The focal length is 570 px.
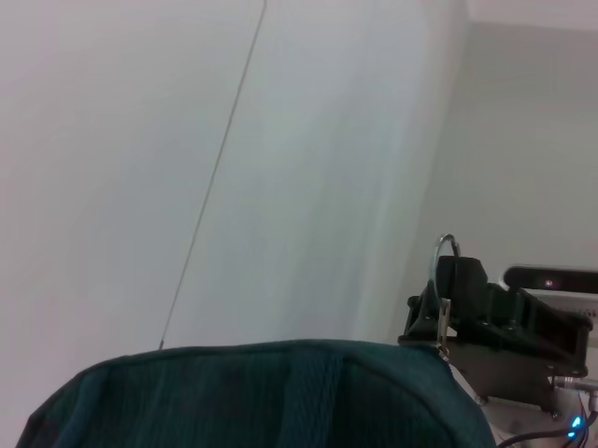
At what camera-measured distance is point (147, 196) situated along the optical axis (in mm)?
577

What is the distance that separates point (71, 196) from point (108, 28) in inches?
5.81

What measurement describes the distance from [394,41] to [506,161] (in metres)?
0.509

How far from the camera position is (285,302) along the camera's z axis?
91.6 centimetres

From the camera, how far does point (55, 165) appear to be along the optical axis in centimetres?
47.4

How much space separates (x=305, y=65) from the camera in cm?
79.5

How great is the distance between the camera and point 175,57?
56.8cm

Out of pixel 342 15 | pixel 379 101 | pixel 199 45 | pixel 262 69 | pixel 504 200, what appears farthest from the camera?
pixel 504 200

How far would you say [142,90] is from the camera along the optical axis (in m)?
0.539

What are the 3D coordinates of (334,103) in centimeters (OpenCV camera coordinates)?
(6.4, -19.6, 90.3)

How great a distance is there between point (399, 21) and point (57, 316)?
83.3 centimetres

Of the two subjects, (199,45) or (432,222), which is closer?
(199,45)

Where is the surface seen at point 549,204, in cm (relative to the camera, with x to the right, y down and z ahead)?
(60.8, -5.1, 136.3)

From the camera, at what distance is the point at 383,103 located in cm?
109.2

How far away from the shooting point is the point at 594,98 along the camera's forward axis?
137.7cm

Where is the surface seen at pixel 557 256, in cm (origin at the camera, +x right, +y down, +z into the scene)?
(61.6, 7.0, 134.1)

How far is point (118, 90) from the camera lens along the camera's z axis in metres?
0.514

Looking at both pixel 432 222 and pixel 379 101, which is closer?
pixel 379 101

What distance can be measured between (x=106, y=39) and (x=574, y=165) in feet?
3.935

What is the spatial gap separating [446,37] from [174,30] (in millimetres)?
963

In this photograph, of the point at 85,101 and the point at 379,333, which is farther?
the point at 379,333

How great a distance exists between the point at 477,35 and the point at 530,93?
8.26 inches

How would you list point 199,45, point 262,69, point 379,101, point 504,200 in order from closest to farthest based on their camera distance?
point 199,45
point 262,69
point 379,101
point 504,200
